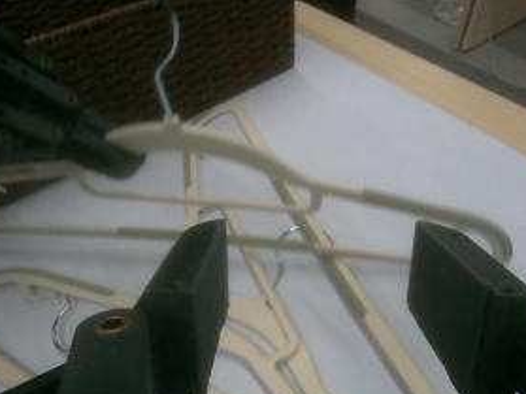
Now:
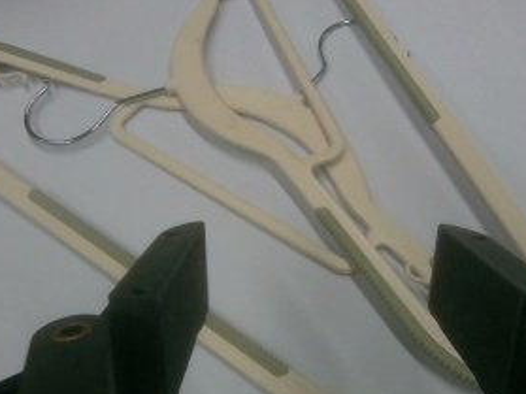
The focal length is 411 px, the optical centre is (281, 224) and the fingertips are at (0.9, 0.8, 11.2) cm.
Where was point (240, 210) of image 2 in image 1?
out of view
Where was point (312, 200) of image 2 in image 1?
[276, 393]
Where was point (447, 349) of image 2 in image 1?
out of view
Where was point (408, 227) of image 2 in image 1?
out of view
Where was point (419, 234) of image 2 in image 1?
out of view
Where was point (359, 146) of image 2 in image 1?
[311, 340]
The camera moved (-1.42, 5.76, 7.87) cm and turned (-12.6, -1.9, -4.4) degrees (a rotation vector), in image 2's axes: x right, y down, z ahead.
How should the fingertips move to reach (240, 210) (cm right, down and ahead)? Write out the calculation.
Match in image 1: out of view, so can't triangulate
Depth ≈ 19.5 cm
Right of the camera = (x − centre x) × depth ÷ focal length = (240 − 281) × 19.5 ÷ 411 = -1.9 cm
Down from the camera = (y − centre y) × depth ÷ focal length = (210 − 224) × 19.5 ÷ 411 = -0.7 cm
From the fingertips = (right, down, depth) − fingertips = (-1.9, -0.7, 19.5) − (0.9, 0.8, 11.2) = (-2.8, -1.5, 8.3) cm
Between the fingers? no
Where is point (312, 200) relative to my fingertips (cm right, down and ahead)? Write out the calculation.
Match in image 1: (276, 393)
Lens distortion: small
With the camera's turn undone = (276, 393) rotated by (12.6, 1.9, 4.4) degrees = (281, 294)
Disparity in y = 294 − 200 = 94 px
Pixels from centre = 294 − 224 = 70 px
Depth = (focal length × move down − pixels from centre × move ahead) ÷ disparity = (411 × 5.76 − 70 × 7.87) ÷ 94 = (2367.36 − 550.9) ÷ 94 = 1816.46 ÷ 94 = 19.3 cm
Right of the camera = (x − centre x) × depth ÷ focal length = (312 − 281) × 19.3 ÷ 411 = 1.5 cm
Down from the camera = (y − centre y) × depth ÷ focal length = (200 − 224) × 19.3 ÷ 411 = -1.1 cm
From the fingertips = (right, down, depth) − fingertips = (1.5, -1.1, 19.3) − (0.9, 0.8, 11.2) = (0.6, -1.9, 8.1) cm
Between the fingers? no
